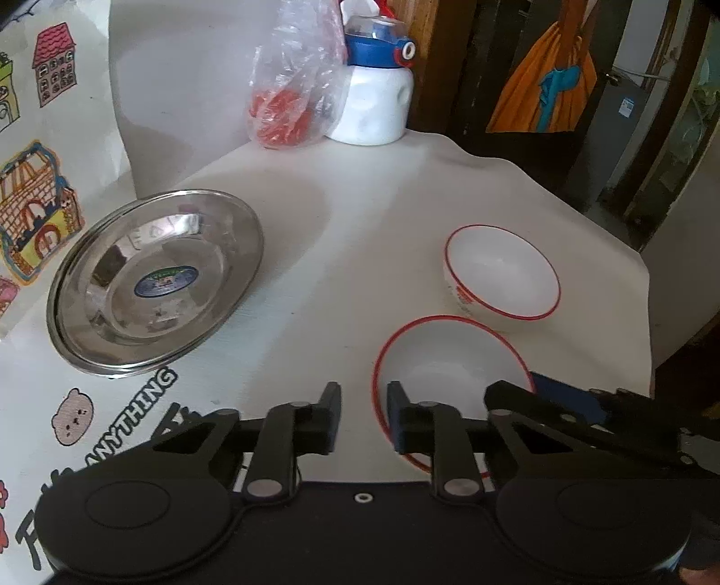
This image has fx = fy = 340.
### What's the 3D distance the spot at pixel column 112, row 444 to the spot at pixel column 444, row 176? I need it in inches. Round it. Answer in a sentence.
Going straight from the spot at pixel column 112, row 444 to the spot at pixel column 444, row 176 covers 15 in.

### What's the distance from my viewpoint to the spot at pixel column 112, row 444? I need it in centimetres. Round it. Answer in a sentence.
Measured from the camera, the spot at pixel column 112, row 444 is 14 cm away.

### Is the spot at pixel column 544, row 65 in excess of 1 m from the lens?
no

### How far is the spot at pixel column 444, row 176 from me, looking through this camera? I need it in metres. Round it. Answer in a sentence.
The spot at pixel column 444, row 176 has a depth from the camera of 0.34 m.

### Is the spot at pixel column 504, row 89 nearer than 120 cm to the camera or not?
yes

